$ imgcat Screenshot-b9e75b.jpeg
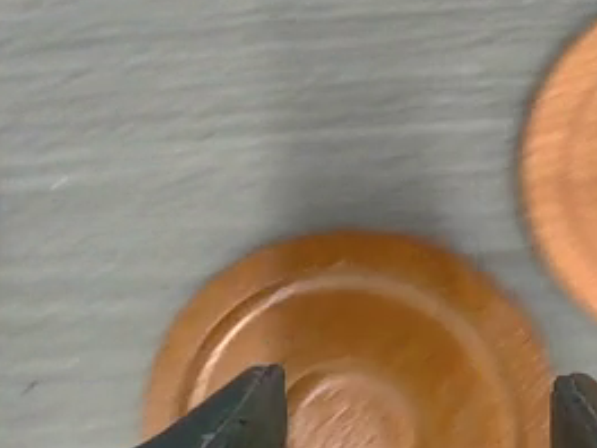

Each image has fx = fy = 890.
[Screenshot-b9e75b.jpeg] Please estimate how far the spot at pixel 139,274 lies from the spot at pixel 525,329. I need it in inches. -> 4 inches.
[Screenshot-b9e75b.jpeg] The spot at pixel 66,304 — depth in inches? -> 10 inches.
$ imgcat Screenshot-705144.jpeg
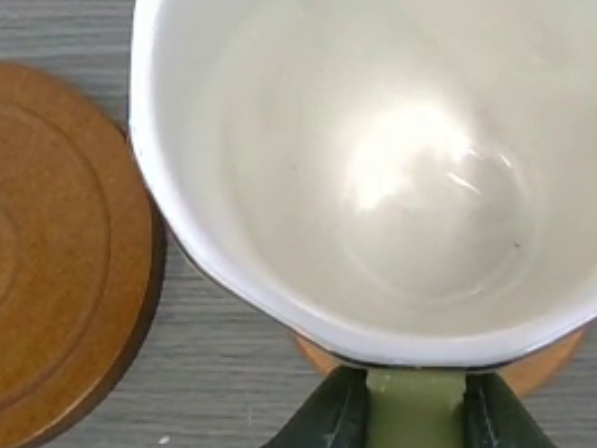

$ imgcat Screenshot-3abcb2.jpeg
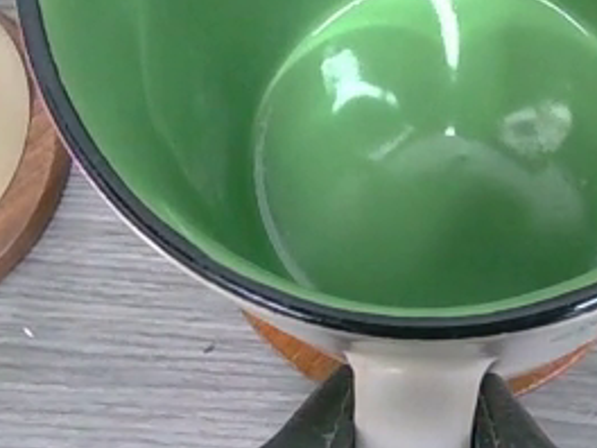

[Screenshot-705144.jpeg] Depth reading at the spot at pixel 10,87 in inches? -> 10 inches.
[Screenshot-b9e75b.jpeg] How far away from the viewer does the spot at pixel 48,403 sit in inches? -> 10 inches.
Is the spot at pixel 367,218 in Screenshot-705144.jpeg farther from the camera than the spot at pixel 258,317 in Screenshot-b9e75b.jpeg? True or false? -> False.
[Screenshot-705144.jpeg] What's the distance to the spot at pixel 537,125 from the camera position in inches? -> 6 inches.
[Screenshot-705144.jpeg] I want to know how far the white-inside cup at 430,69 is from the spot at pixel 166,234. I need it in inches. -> 4 inches.
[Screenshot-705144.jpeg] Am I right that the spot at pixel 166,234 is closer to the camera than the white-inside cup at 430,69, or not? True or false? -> False.
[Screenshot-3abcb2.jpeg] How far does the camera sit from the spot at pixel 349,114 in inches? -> 7 inches.
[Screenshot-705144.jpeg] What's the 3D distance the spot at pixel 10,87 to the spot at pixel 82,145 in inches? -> 1 inch.
